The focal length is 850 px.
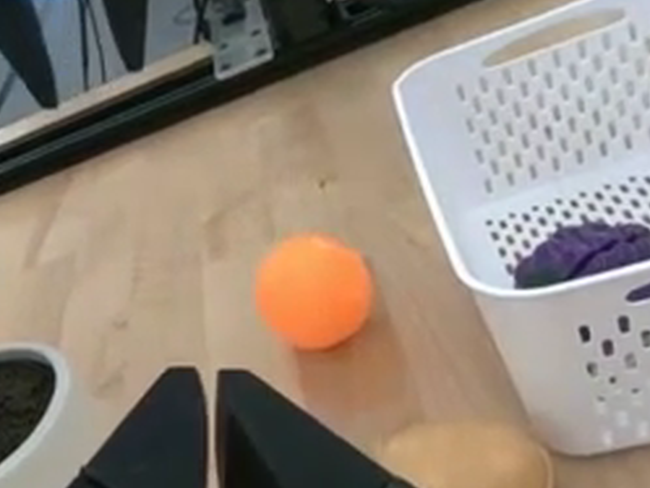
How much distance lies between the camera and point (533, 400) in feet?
0.99

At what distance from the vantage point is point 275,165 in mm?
579

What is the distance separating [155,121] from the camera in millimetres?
695

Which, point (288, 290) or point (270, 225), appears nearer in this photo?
point (288, 290)

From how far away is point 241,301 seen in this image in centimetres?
46.3

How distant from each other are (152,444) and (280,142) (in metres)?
0.53

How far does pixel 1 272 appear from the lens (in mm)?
590

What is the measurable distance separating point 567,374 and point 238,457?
8.54 inches

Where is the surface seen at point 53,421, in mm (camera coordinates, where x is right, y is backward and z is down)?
(-105, -314, 69)

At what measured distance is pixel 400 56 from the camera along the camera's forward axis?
0.65 m

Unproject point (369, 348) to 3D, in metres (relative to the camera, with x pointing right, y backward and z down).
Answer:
(0.018, -0.402, 0.048)

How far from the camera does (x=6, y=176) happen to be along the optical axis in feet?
2.31

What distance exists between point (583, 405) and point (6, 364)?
0.23m

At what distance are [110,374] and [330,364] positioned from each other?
0.416 ft

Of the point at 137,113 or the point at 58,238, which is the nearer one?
the point at 58,238

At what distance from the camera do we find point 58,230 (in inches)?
24.03

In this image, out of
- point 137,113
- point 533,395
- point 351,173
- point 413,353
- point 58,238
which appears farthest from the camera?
point 137,113

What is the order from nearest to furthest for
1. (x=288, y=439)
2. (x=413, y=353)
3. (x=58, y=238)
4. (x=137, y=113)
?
(x=288, y=439) < (x=413, y=353) < (x=58, y=238) < (x=137, y=113)

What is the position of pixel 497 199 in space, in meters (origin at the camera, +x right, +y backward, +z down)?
(0.082, -0.450, -0.022)

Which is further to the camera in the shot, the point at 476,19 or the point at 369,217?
the point at 476,19

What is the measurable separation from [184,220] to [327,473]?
1.620 ft

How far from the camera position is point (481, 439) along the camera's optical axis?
0.975 feet

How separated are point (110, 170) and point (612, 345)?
47.2 cm
